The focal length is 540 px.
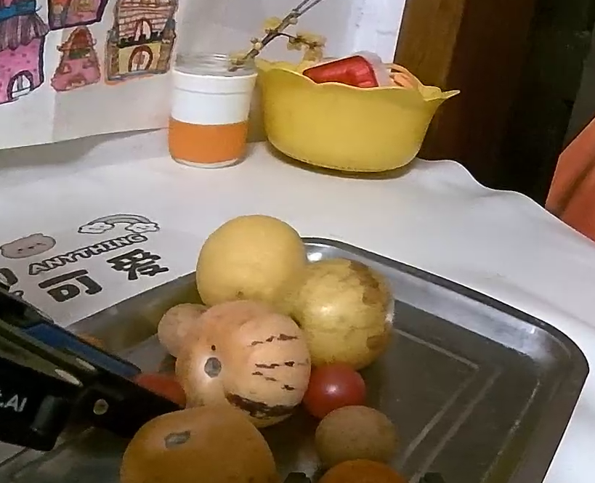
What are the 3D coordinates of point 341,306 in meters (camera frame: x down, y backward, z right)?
(0.025, -0.214, 0.017)

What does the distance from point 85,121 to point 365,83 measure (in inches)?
10.09

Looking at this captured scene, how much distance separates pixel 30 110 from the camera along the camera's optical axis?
16.36 inches

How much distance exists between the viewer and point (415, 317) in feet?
0.971

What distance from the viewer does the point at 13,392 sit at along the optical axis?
105mm

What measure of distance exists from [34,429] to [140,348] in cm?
13.4

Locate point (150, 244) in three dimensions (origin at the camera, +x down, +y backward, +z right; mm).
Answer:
(-1, -351, -97)

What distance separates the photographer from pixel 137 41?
0.475m

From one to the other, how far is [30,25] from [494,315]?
1.350 feet

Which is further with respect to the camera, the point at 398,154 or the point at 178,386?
the point at 398,154

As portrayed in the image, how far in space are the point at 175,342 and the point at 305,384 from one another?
0.228ft

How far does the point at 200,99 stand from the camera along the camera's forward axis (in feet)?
1.608

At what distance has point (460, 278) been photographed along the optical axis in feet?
1.190

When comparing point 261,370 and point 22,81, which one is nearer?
point 261,370

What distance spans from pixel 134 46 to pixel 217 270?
319 mm

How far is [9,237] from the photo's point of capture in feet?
1.121

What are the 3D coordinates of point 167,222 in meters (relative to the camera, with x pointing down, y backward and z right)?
(-0.016, -0.388, -0.094)

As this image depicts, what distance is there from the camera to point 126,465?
140mm

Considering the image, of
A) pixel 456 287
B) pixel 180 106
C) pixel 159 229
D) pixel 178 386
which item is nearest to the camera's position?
pixel 178 386

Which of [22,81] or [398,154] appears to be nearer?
[22,81]

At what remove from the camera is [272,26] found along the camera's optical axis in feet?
1.604

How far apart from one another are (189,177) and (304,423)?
1.083ft

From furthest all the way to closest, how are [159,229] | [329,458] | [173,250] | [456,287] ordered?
[159,229] > [173,250] > [456,287] > [329,458]
